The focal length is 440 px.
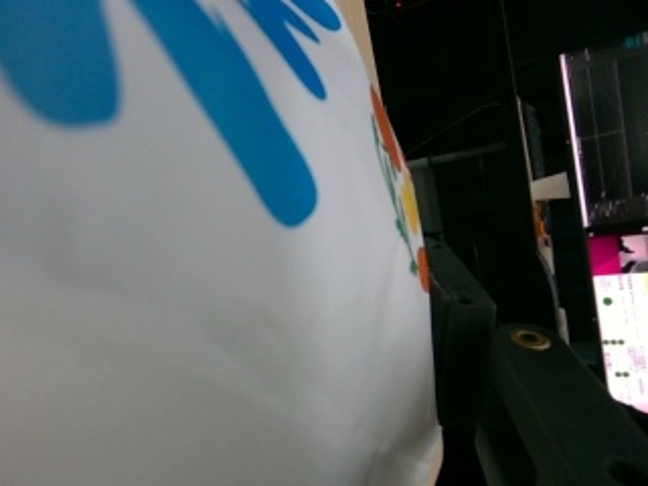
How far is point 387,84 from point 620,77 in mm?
927

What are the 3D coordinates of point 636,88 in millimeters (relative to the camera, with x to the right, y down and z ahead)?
(797, -395, 1120)

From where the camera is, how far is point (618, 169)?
46.94 inches

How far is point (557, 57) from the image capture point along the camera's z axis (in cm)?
114.4

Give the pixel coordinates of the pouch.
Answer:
[142, 284]

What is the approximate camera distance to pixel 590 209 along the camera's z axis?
1251 mm

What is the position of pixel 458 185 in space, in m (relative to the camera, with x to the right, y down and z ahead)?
(0.509, -0.218, 1.668)

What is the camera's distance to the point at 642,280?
4.116 ft

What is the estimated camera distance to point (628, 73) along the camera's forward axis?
43.96 inches

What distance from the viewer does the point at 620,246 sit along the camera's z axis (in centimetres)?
125.2

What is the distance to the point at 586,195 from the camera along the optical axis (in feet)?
4.077

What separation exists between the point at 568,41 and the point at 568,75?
104mm

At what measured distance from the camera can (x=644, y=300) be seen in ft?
4.144
